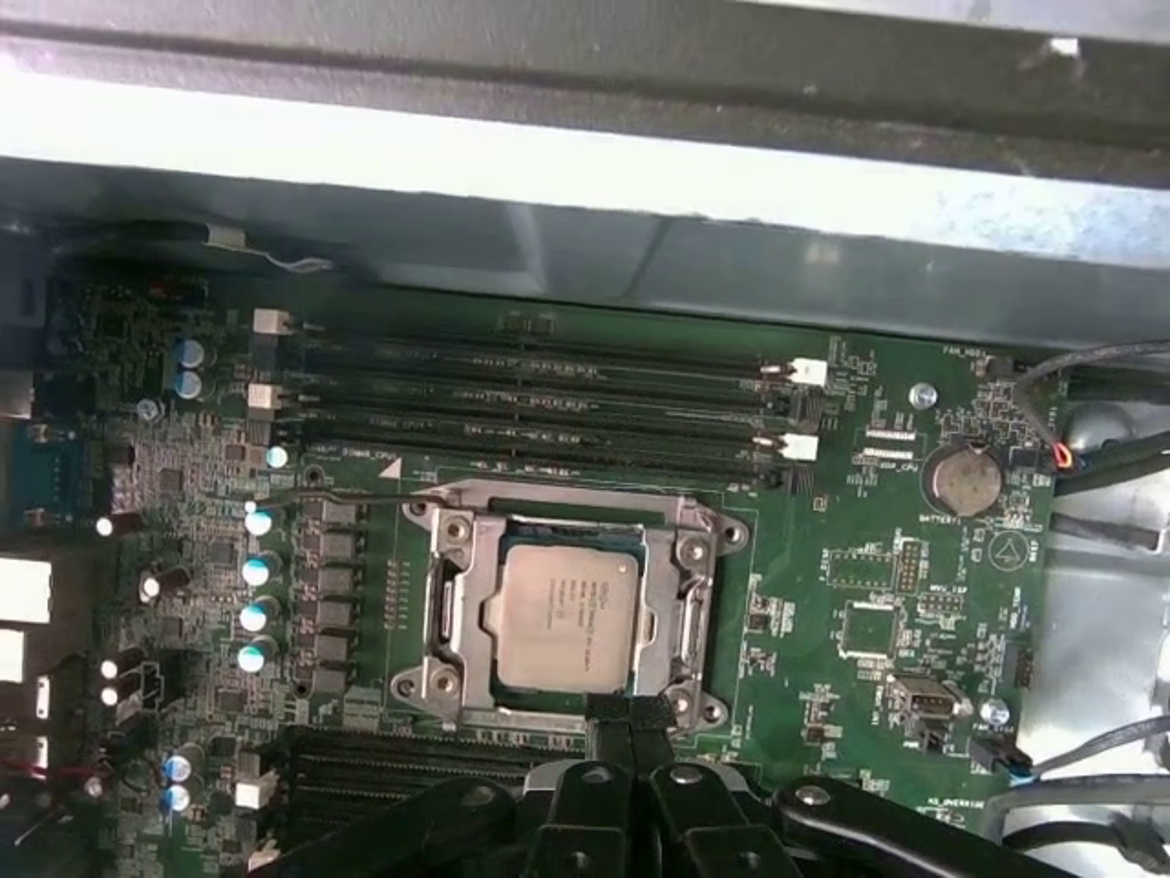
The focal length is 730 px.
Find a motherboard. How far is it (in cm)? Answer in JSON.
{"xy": [395, 522], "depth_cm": 22.1}
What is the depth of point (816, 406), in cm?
20.4
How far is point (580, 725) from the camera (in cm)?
22.3
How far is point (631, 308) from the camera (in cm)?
20.7
